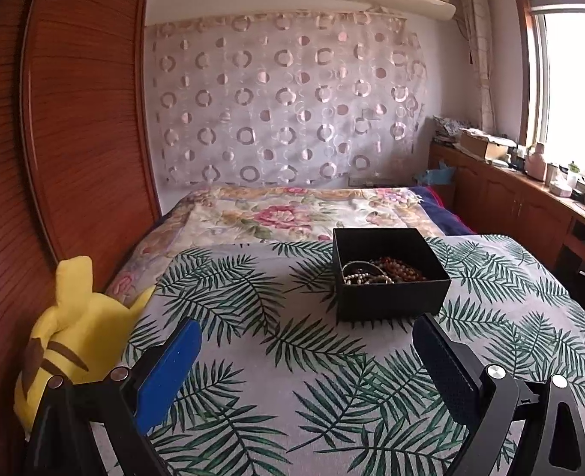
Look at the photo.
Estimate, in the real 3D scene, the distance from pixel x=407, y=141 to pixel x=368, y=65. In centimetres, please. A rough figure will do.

73 cm.

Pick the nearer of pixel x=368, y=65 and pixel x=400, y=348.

Pixel x=400, y=348.

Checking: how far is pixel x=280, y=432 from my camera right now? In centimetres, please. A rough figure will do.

18 cm.

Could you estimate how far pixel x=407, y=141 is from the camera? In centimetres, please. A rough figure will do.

200 cm.

